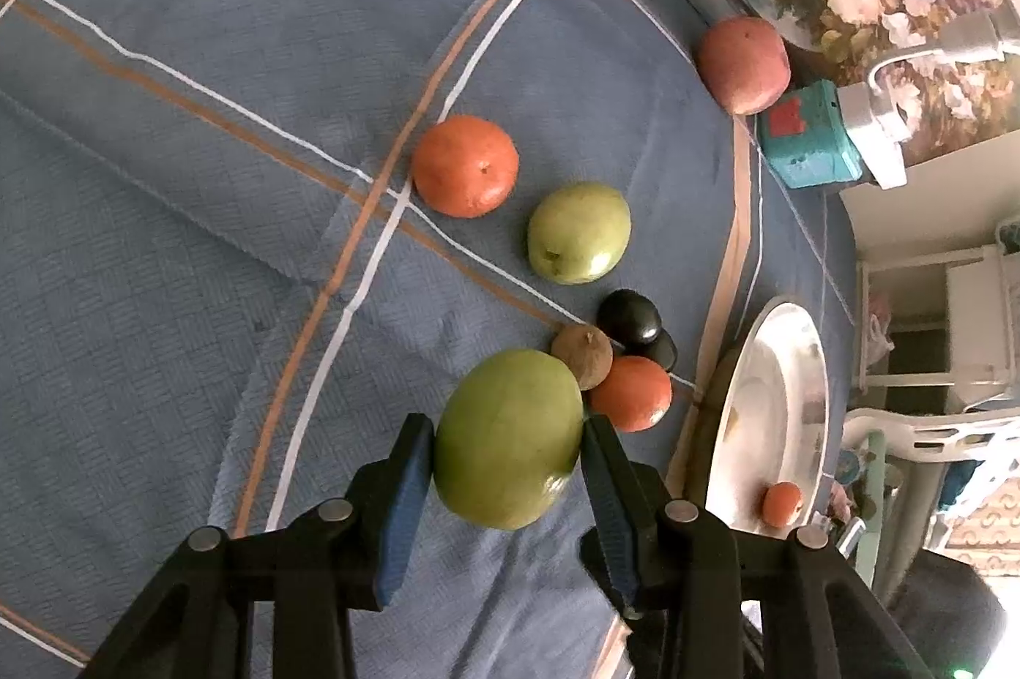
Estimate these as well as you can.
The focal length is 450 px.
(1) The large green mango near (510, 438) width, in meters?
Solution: ~0.035 meters
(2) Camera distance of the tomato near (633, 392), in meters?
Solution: ~0.178 meters
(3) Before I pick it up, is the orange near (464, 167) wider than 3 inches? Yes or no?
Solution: No
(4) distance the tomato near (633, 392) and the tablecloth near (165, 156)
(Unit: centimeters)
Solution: ~19.4 centimeters
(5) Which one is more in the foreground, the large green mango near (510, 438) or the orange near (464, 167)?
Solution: The large green mango
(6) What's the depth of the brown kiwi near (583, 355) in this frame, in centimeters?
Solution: ~17.4 centimeters
